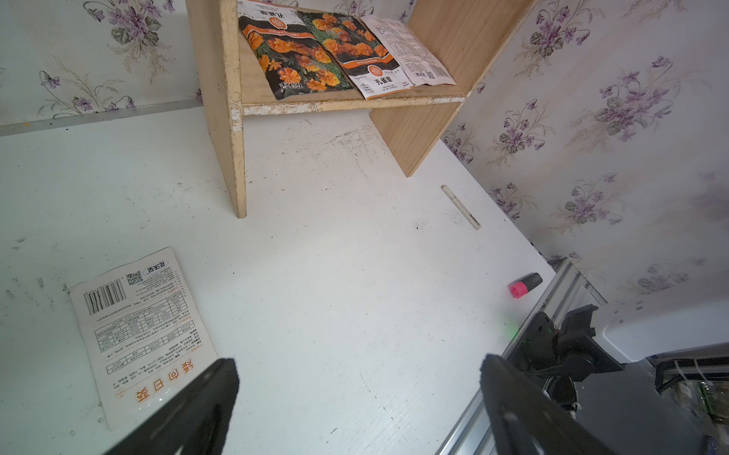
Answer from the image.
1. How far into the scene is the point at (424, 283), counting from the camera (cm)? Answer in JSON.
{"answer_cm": 49.6}
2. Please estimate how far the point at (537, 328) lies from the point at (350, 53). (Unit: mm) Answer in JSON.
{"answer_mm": 602}
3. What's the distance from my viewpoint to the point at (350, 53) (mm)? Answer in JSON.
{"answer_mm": 382}
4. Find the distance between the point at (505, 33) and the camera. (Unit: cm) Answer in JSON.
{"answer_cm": 37.4}
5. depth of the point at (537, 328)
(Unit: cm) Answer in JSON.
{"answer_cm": 52.9}
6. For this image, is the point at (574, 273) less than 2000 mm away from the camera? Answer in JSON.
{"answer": true}
